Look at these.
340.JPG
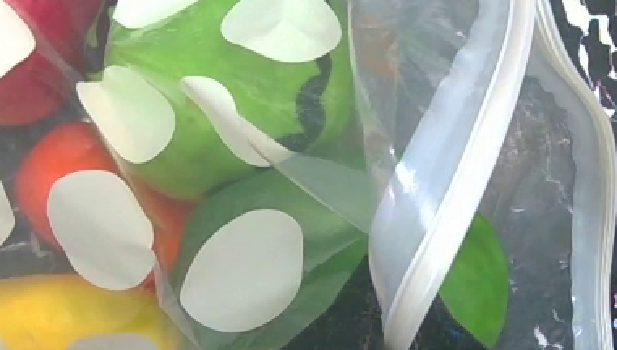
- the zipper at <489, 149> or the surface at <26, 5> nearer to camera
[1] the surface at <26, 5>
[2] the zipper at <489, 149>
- 2
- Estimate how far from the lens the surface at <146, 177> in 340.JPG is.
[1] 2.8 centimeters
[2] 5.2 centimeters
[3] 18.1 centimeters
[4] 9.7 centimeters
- 3
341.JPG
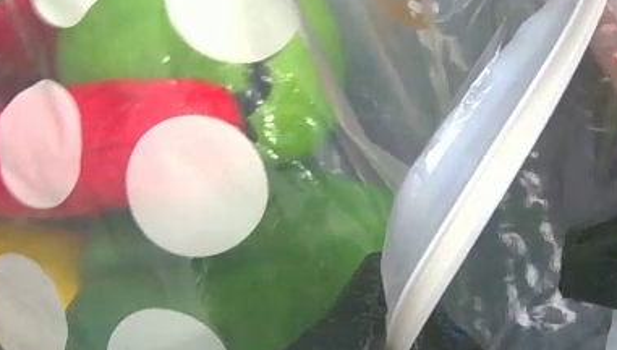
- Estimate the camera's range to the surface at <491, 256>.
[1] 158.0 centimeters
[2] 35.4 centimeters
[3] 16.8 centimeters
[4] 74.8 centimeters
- 2
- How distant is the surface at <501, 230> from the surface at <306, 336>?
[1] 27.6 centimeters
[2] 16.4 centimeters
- 1
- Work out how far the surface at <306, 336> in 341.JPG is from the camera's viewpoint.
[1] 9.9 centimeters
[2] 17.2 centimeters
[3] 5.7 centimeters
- 1
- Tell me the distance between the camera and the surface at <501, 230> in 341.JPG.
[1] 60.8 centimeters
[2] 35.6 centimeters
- 2
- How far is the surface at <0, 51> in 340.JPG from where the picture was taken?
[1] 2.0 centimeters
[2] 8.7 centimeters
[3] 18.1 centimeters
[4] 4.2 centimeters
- 3
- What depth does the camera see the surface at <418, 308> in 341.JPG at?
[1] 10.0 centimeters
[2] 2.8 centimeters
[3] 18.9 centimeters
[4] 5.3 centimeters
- 1
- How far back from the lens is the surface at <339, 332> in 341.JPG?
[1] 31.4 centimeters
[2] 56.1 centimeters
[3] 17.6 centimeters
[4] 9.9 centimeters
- 4
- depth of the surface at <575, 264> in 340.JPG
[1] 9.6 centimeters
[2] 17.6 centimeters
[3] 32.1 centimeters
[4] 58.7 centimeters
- 3
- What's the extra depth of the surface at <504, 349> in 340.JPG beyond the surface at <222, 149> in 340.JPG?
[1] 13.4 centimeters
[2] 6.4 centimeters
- 1
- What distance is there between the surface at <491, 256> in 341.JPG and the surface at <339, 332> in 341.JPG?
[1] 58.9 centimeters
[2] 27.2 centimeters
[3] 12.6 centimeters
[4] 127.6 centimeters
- 2
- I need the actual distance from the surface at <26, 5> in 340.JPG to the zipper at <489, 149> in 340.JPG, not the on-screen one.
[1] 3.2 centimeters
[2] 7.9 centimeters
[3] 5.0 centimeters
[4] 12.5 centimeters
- 4
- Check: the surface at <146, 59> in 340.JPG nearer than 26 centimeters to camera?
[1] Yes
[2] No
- 1
